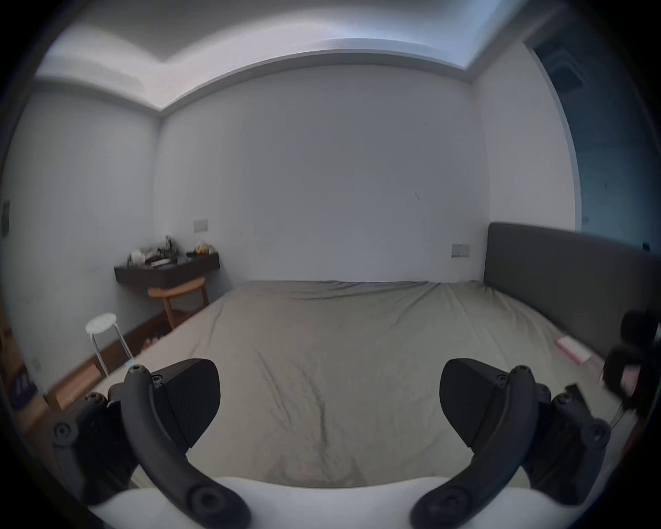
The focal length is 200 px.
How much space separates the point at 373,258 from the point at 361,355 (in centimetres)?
86.3

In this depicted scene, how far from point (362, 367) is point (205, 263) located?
4.562 ft

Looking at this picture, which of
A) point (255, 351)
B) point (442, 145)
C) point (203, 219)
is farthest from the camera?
point (203, 219)

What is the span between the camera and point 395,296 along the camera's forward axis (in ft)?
3.799

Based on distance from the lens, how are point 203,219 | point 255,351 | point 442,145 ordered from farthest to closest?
point 203,219 > point 442,145 > point 255,351

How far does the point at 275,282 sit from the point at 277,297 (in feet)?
1.002

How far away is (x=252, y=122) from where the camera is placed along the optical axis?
1.258m

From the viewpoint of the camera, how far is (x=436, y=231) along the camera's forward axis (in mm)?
1306

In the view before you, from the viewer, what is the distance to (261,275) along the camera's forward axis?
1.522 m

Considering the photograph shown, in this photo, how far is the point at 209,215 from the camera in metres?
1.463

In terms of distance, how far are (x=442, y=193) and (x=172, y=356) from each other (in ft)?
6.047

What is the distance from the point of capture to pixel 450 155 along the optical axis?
115.8 cm

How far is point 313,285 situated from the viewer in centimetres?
138.3

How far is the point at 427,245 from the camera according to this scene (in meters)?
1.335

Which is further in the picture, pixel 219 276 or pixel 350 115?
pixel 219 276

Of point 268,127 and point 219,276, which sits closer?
point 268,127

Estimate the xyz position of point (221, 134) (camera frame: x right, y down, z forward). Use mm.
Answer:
(-958, -1149, 1298)

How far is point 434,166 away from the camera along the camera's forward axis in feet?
3.935

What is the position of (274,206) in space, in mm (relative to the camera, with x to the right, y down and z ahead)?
(-426, -447, 1394)

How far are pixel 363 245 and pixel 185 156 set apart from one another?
188.2 cm

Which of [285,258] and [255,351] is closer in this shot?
[255,351]

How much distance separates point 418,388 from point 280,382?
0.411 meters

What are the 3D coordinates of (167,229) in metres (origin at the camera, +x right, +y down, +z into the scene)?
(-1.671, -0.364, 1.534)
